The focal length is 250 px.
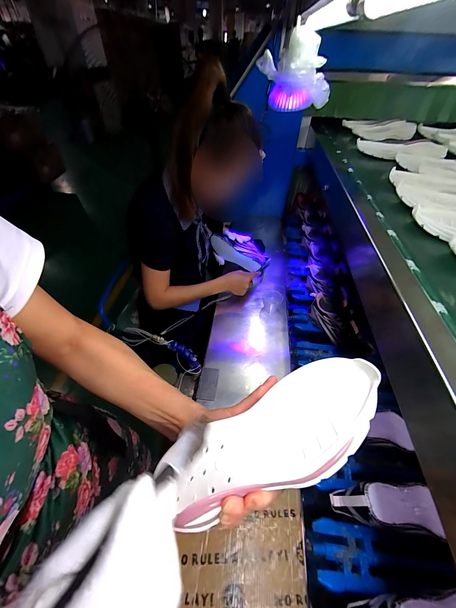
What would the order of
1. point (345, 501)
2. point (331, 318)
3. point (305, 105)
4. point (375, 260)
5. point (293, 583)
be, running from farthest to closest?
1. point (375, 260)
2. point (331, 318)
3. point (305, 105)
4. point (345, 501)
5. point (293, 583)

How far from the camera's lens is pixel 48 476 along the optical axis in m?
0.28

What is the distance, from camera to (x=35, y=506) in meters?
0.25

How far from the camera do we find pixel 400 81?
2.932 feet

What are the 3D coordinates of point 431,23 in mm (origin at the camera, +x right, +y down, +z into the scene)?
(537, -739, 654)

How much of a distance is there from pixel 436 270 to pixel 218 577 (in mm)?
602

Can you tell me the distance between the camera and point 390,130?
904mm

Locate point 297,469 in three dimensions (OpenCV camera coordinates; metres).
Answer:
(0.059, 0.140, 0.209)

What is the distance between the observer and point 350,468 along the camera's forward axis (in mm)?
533

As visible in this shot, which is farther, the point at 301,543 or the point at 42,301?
the point at 301,543

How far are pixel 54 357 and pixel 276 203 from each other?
3.504ft

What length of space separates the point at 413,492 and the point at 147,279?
74.4cm

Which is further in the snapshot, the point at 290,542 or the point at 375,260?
the point at 375,260

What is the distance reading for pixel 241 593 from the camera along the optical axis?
0.39 m

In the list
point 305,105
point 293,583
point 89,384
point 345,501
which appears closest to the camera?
point 89,384

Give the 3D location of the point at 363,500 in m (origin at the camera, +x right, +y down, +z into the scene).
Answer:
(0.234, 0.340, 0.428)

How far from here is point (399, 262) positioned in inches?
24.45

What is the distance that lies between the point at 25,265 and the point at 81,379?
0.533 ft

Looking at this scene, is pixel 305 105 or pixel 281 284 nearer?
pixel 305 105

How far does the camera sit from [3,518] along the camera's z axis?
180mm

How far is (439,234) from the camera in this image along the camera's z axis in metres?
0.41

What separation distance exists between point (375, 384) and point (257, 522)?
0.41 meters

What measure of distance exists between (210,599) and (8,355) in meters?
0.49
